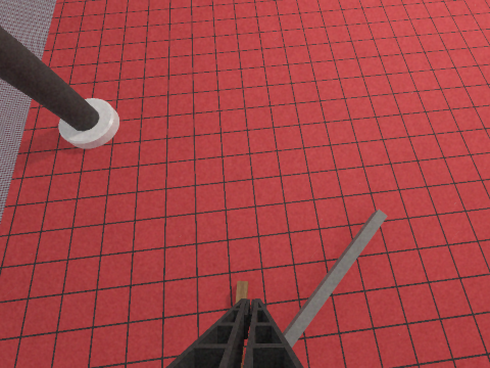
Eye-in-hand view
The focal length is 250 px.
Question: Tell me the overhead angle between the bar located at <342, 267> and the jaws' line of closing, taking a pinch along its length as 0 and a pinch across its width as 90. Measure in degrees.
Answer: 48

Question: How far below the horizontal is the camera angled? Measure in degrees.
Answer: 69

